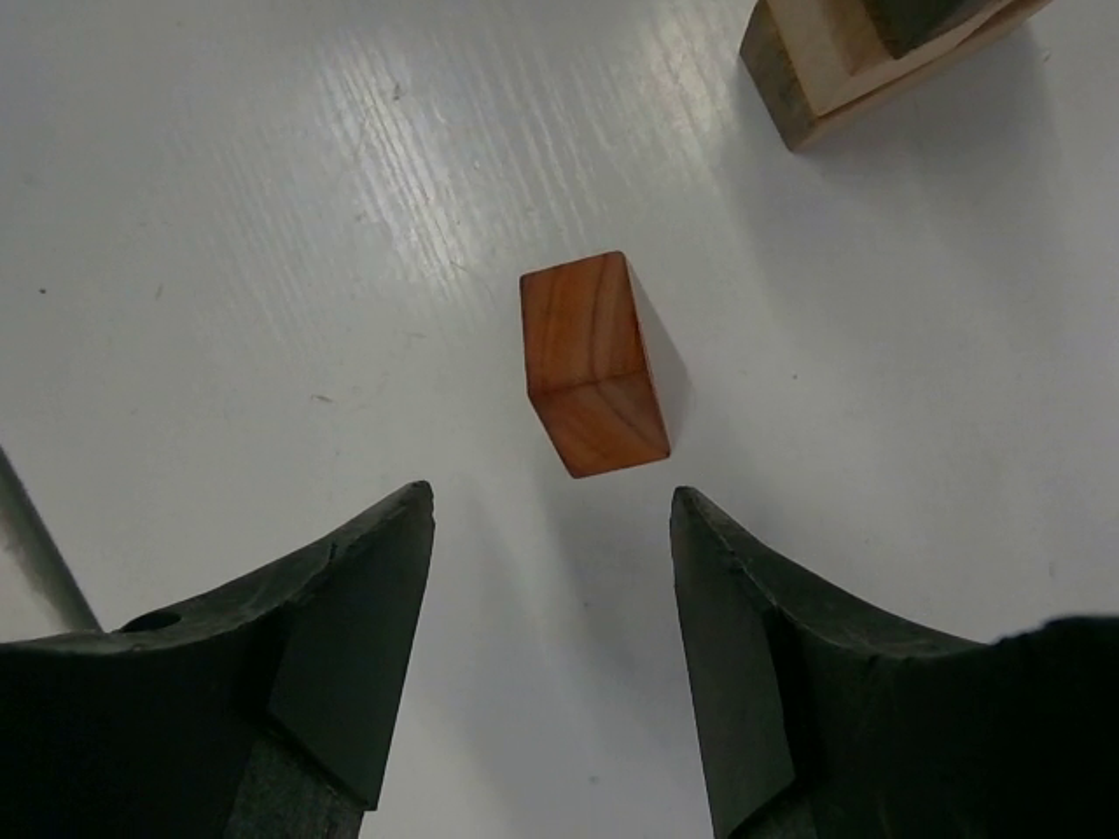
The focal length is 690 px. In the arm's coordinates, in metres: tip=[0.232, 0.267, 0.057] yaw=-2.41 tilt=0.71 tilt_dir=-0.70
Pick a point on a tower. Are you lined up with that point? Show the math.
Tower: at (857, 53)
Going straight down, the gripper lands at: (572, 459)
Gap right in the picture ≈ 0.056 m
Gap up in the picture ≈ 0.085 m
Picture right, in the arm's axes = (cos(yaw), sin(yaw)) = (cos(-2.41), sin(-2.41)) = (-0.744, -0.668)
Picture up, in the arm's axes = (-sin(yaw), cos(yaw)) = (0.668, -0.744)
Move = gap right · picture right + gap up · picture up = 0.056 · (-0.744, -0.668) + 0.085 · (0.668, -0.744) = (0.015, -0.101) m
New position = tip + move = (0.232, 0.267) + (0.015, -0.101) = (0.247, 0.166) m
Length of the move = √(0.015² + (-0.101)²) = 0.102 m
Lined up (within 0.02 m)? 0.102 ≥ 0.02, so no
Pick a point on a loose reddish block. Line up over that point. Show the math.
Loose reddish block: at (591, 364)
Going straight down, the gripper lands at: (572, 459)
Gap right in the picture ≈ 0.007 m
Gap up in the picture ≈ 0.027 m
Picture right, in the arm's axes = (cos(yaw), sin(yaw)) = (cos(-2.41), sin(-2.41)) = (-0.744, -0.668)
Picture up, in the arm's axes = (-sin(yaw), cos(yaw)) = (0.668, -0.744)
Move = gap right · picture right + gap up · picture up = 0.007 · (-0.744, -0.668) + 0.027 · (0.668, -0.744) = (0.013, -0.025) m
New position = tip + move = (0.232, 0.267) + (0.013, -0.025) = (0.245, 0.242) m
Length of the move = √(0.013² + (-0.025)²) = 0.028 m
Already lined up (within 0.02 m)? 0.028 ≥ 0.02, so no
